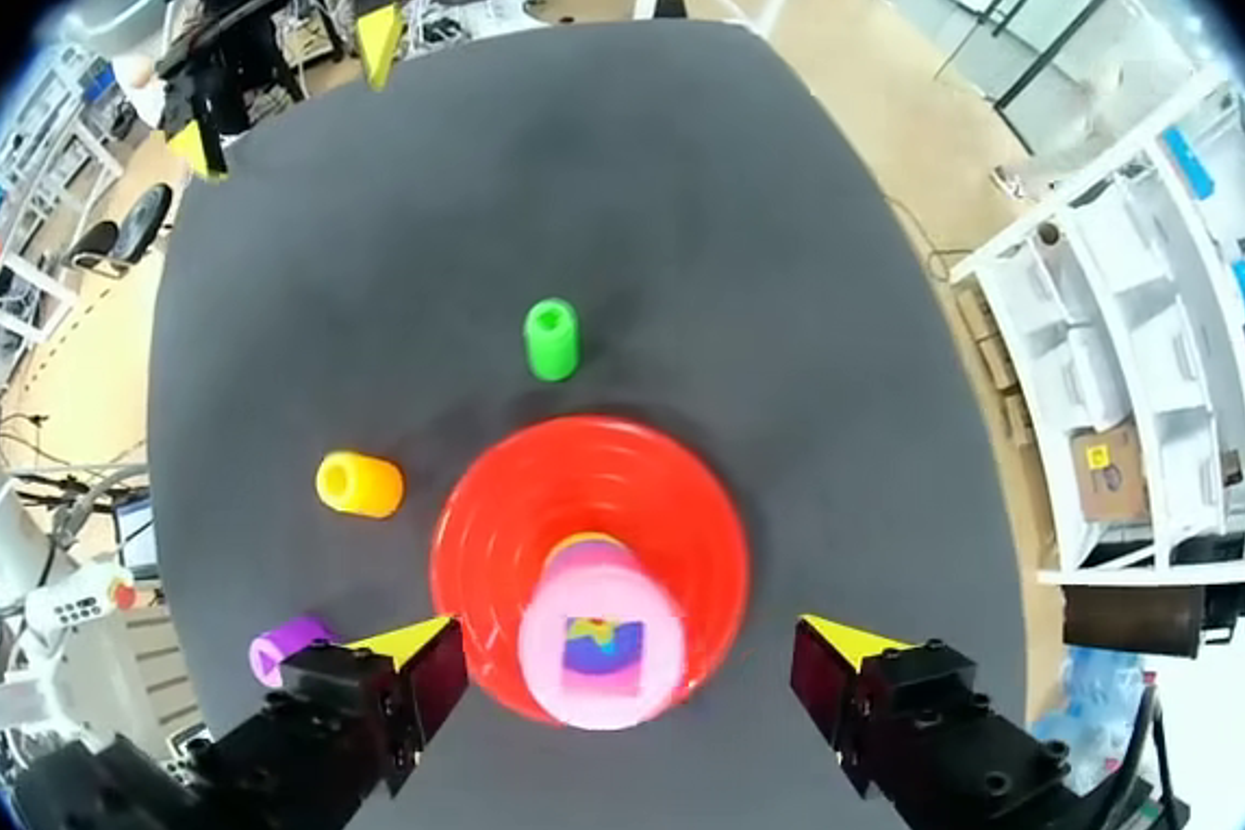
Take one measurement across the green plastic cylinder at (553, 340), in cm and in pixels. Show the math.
Actual size: about 2.7 cm
Opposite edges: (524, 340), (579, 340)
Size in the image = 579 - 524 = 55 px
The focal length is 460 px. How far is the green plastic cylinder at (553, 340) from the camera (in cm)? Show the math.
Depth = focal length * actual size / size in the image = 460 * 2.7 / 55 = 22.6 cm
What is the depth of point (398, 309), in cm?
25.5
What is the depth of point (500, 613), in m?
0.22
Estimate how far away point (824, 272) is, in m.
0.30
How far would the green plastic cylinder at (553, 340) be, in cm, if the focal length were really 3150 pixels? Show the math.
Depth = focal length * actual size / size in the image = 3150 * 2.7 / 55 = 154.6 cm
